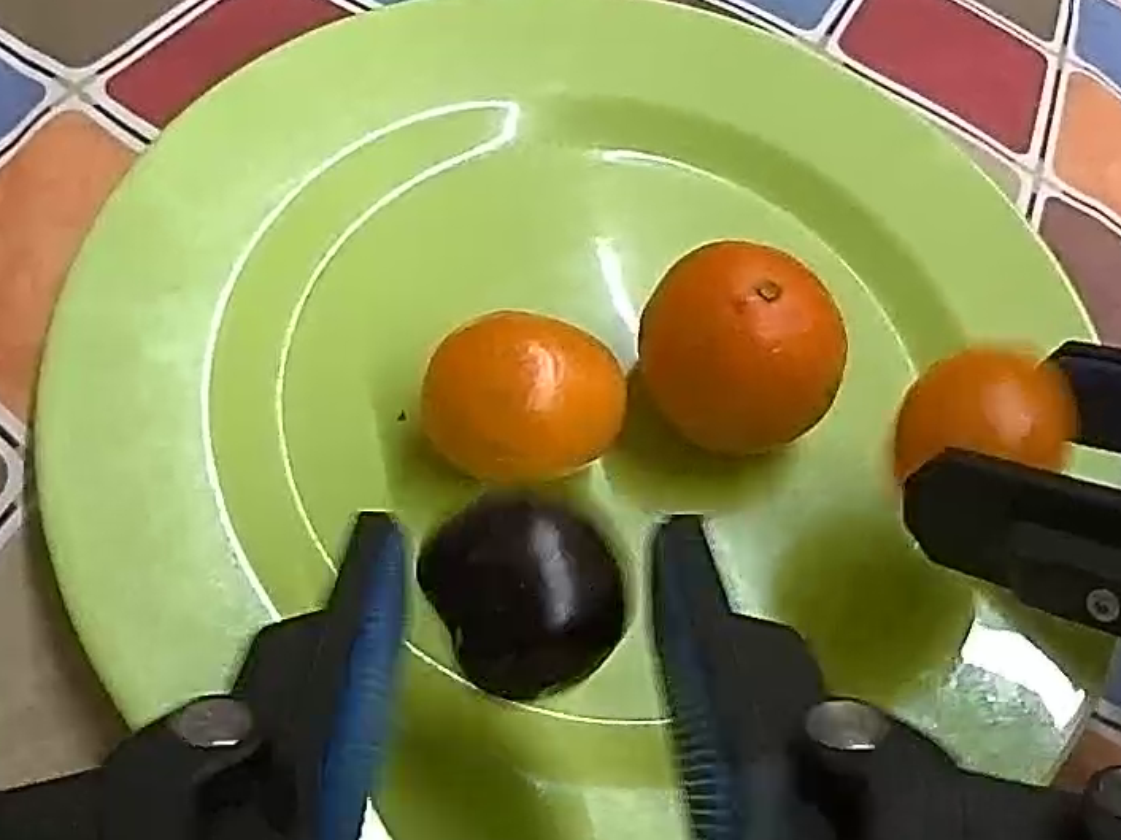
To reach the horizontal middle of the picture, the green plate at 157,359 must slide right.
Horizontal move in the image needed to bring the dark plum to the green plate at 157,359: left.
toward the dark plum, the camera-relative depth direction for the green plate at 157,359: closer
